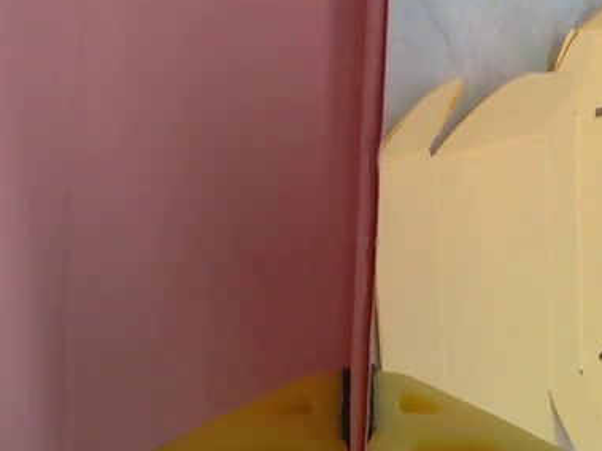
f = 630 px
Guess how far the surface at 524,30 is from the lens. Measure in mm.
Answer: 279 millimetres
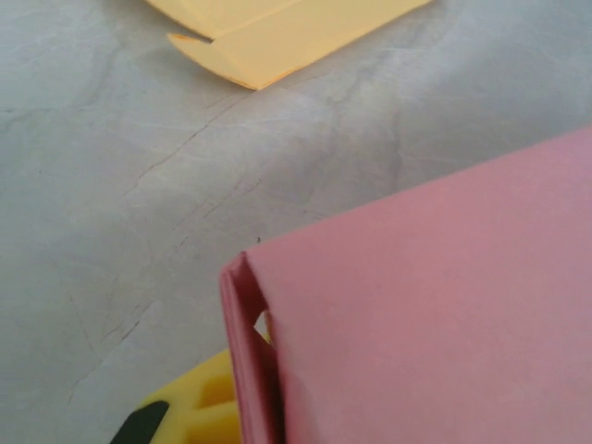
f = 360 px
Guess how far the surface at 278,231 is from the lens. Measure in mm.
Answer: 150 millimetres
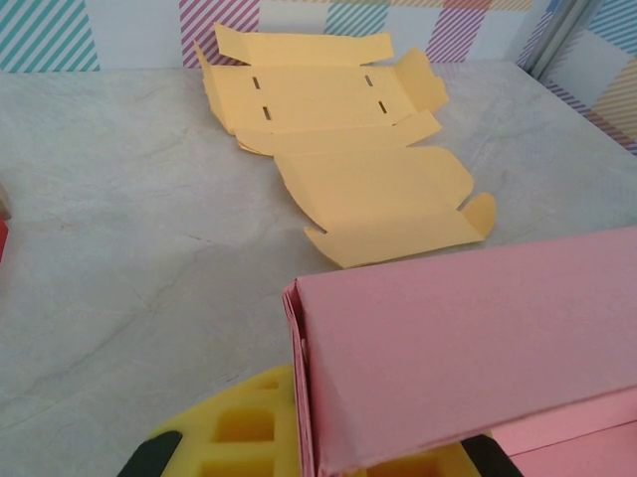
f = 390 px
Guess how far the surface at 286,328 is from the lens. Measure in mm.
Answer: 269 millimetres
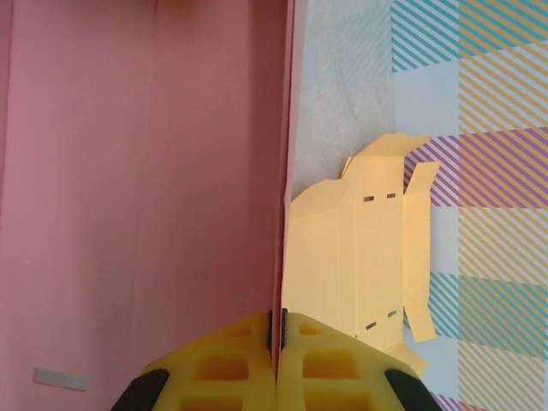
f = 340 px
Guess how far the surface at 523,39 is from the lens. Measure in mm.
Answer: 353 millimetres
